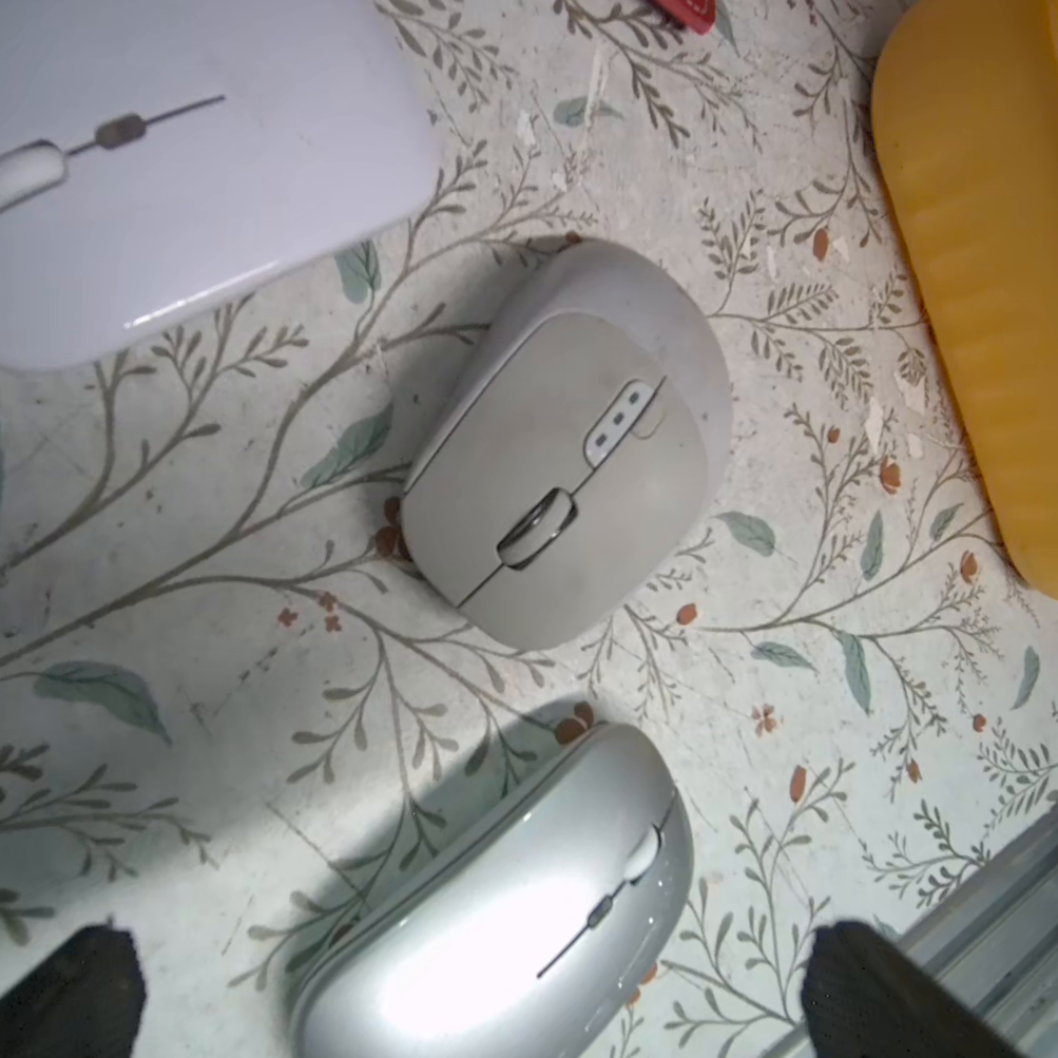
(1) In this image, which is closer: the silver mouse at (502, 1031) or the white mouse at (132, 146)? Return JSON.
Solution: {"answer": "white mouse"}
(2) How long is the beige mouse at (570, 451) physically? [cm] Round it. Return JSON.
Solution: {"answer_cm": 9}
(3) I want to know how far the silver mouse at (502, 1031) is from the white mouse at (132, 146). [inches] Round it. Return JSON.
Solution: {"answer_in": 7}
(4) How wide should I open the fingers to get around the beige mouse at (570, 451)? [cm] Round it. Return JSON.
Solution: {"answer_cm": 6}
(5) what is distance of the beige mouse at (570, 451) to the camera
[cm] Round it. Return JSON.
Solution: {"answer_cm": 15}
